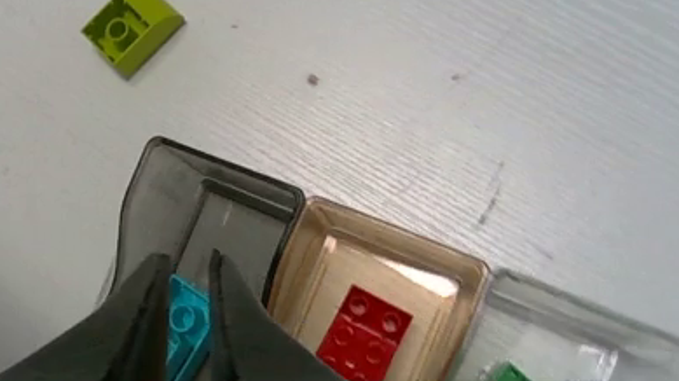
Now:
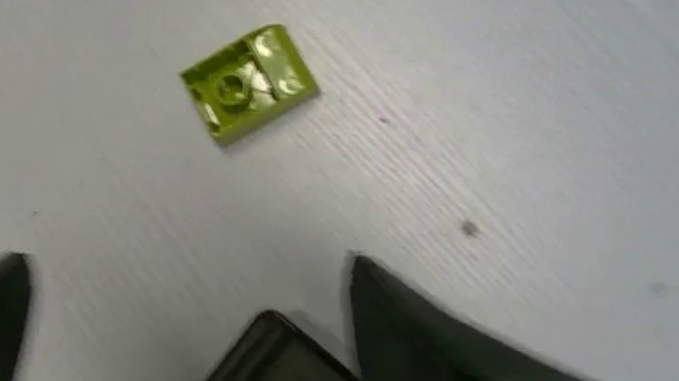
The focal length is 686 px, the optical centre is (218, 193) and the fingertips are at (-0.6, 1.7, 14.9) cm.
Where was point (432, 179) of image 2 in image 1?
[279, 54]
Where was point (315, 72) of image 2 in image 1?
[178, 7]
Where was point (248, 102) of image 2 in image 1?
[132, 36]
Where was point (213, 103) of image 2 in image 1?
[107, 43]
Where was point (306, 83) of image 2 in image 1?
[168, 14]
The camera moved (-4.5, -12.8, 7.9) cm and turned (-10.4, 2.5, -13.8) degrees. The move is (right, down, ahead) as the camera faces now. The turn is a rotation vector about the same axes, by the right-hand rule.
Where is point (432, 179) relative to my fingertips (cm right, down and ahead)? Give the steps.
In image 1: (279, 54)
Lens distortion: small
With the camera's turn undone = (279, 54) rotated by (10.4, -2.5, 13.8) degrees = (300, -64)
Parallax in y = -64 - 179 = -243 px
Pixels from centre = -64 - 193 = -257 px
Depth = (focal length · move down - pixels from centre · move ahead) / parallax = (686 · (-12.8) - (-257) · 7.9) / (-243) = (-8780.8 - (-2030.3)) / (-243) = -6750.5 / (-243) = 27.8 cm
Right of the camera = (x - centre x) · depth / focal length = (432 - 218) · 27.8 / 686 = 8.7 cm
Down from the camera = (y - centre y) · depth / focal length = (179 - 193) · 27.8 / 686 = -0.6 cm
From the fingertips = (right, down, depth) - fingertips = (8.7, -0.6, 27.8) - (-0.6, 1.7, 14.9) = (9.3, -2.3, 12.9) cm
Between the fingers? no
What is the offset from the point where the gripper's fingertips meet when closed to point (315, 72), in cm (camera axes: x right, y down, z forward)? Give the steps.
In image 1: (178, 7)
Lens distortion: small
With the camera's turn undone = (178, 7) rotated by (10.4, -2.5, 13.8) degrees = (209, -143)
Parallax in y = -143 - 72 = -215 px
Pixels from centre = -143 - 193 = -336 px
Depth = (focal length · move down - pixels from centre · move ahead) / parallax = (686 · (-12.8) - (-336) · 7.9) / (-215) = (-8780.8 - (-2654.4)) / (-215) = -6126.4 / (-215) = 28.5 cm
Right of the camera = (x - centre x) · depth / focal length = (315 - 218) · 28.5 / 686 = 4.0 cm
Down from the camera = (y - centre y) · depth / focal length = (72 - 193) · 28.5 / 686 = -5.0 cm
From the fingertips = (right, down, depth) - fingertips = (4.0, -5.0, 28.5) - (-0.6, 1.7, 14.9) = (4.6, -6.7, 13.6) cm
Between the fingers? no
